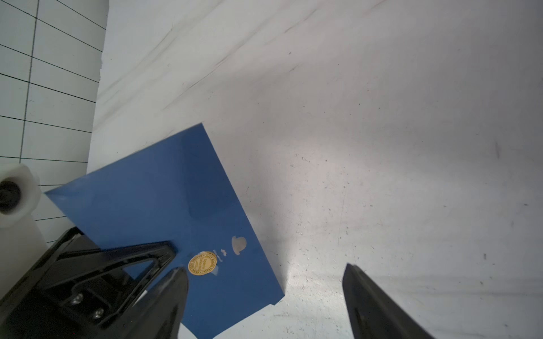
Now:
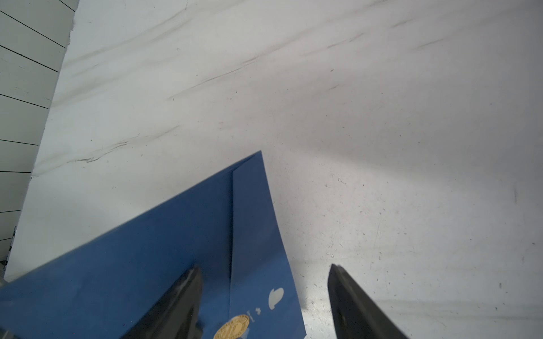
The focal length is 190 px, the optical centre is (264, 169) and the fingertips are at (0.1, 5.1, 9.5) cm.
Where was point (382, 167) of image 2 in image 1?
[343, 140]
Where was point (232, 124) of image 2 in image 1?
[211, 121]
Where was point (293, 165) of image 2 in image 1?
[261, 150]
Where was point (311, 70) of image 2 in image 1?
[272, 57]
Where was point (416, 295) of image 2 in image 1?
[386, 270]
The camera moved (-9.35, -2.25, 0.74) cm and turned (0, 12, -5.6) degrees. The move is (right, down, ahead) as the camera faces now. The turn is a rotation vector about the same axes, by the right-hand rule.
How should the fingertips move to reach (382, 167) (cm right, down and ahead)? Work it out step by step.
Match in image 1: (343, 140)
Lens distortion: small
Without the rotation = (343, 140) rotated by (0, -12, 5.6) degrees = (302, 147)
Shift in x = 302 − 382 = -80 px
Pixels from centre = 302 − 264 = 38 px
Depth = (focal length × move right − pixels from centre × move ahead) / shift = (190 × (-9.35) − 38 × 0.74) / (-80) = (-1776.5 − 28.12) / (-80) = -1804.62 / (-80) = 22.6 cm
Right of the camera = (x − centre x) × depth / focal length = (382 − 264) × 22.6 / 190 = 14.0 cm
Down from the camera = (y − centre y) × depth / focal length = (167 − 169) × 22.6 / 190 = -0.2 cm
Offset = (right, down, depth) − fingertips = (14.0, -0.2, 22.6) − (0.1, 5.1, 9.5) = (13.9, -5.3, 13.1) cm
Between the fingers? no
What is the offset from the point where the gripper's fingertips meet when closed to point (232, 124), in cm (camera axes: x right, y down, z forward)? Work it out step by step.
Match in image 1: (211, 121)
Lens distortion: small
Without the rotation = (211, 121) rotated by (0, -12, 5.6) degrees = (170, 110)
Shift in x = 170 − 232 = -62 px
Pixels from centre = 170 − 264 = -94 px
Depth = (focal length × move right − pixels from centre × move ahead) / shift = (190 × (-9.35) − (-94) × 0.74) / (-62) = (-1776.5 − (-69.56)) / (-62) = -1706.94 / (-62) = 27.5 cm
Right of the camera ≈ -4.6 cm
Down from the camera ≈ -6.1 cm
Offset = (right, down, depth) − fingertips = (-4.6, -6.1, 27.5) − (0.1, 5.1, 9.5) = (-4.7, -11.2, 18.0) cm
Between the fingers? no
